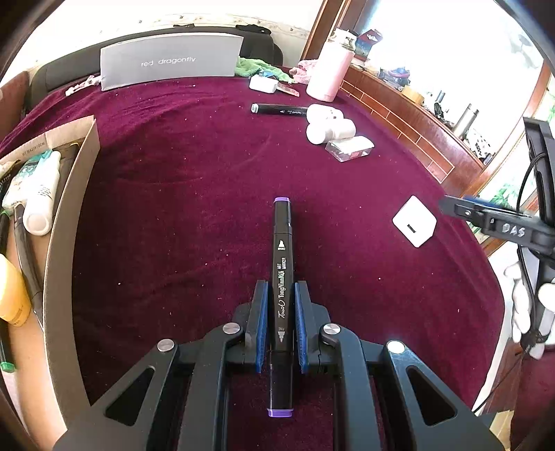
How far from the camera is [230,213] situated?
15.1cm

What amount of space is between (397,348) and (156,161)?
213mm

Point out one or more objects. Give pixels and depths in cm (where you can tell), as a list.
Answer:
- purple marker (283, 263): 11.7 cm
- cardboard box (75, 193)

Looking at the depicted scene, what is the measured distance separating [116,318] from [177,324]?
0.038 metres

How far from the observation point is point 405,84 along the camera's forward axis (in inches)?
28.48

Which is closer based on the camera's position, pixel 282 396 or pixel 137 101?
pixel 282 396

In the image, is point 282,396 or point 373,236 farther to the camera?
point 373,236

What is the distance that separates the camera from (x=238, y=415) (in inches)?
3.08

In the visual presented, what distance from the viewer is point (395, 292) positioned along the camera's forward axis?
0.150 m

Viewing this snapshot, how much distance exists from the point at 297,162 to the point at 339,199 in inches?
2.31

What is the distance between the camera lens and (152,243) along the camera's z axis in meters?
0.120

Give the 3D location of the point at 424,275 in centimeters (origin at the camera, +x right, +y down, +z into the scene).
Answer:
(14.3, 4.0, 17.1)

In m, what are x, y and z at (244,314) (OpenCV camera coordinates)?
(-0.015, 0.035, 0.089)

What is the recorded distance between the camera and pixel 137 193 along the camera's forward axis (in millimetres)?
137

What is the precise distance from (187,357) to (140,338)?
0.154 feet

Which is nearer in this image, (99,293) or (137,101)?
(99,293)

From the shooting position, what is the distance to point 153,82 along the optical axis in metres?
0.267

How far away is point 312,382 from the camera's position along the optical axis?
0.098 metres
